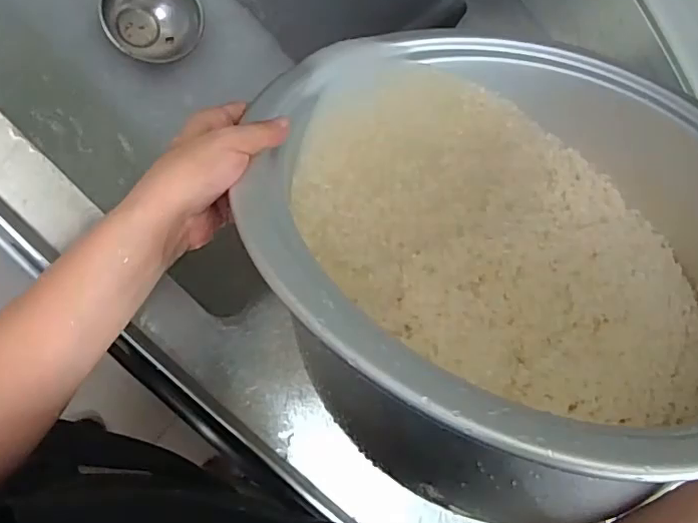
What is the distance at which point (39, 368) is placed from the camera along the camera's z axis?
27.6cm

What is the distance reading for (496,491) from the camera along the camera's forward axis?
0.31 meters

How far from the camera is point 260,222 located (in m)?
0.32

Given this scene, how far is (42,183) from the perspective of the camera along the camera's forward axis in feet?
1.31

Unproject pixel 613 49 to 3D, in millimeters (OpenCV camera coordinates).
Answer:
(365, -270, 731)

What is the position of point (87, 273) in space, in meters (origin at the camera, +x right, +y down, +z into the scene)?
(-0.131, 0.006, 0.293)

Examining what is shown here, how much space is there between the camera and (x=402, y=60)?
49.7 cm

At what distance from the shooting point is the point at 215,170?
0.32 meters

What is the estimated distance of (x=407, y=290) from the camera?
0.43m

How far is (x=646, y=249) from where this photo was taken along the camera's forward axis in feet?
1.64

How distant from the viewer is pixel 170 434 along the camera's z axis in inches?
48.78
